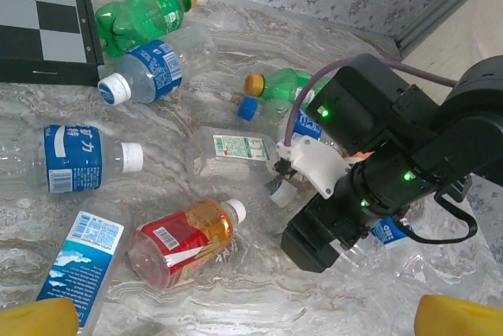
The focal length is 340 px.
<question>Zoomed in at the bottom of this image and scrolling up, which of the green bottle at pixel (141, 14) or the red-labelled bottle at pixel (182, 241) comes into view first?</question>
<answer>the red-labelled bottle</answer>
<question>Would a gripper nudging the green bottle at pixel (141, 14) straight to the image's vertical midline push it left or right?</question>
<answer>right</answer>
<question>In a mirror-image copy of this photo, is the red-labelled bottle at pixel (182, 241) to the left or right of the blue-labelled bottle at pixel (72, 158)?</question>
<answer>left</answer>
